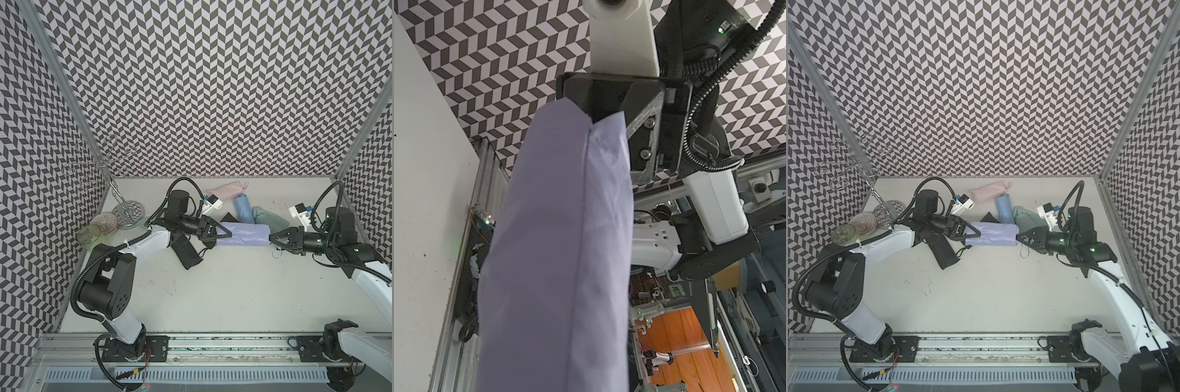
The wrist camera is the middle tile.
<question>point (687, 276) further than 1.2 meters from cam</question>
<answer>no</answer>
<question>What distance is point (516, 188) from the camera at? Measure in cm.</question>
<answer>Roughly 9.0 centimeters from the viewpoint.</answer>
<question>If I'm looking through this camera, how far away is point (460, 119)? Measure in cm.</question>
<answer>The camera is 67.9 centimeters from point (460, 119).</answer>
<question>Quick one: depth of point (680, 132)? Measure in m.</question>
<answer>It's roughly 0.251 meters from the lens.</answer>
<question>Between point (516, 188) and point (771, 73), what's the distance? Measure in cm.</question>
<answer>Around 76.0 centimeters.</answer>
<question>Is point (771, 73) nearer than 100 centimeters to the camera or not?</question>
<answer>yes</answer>
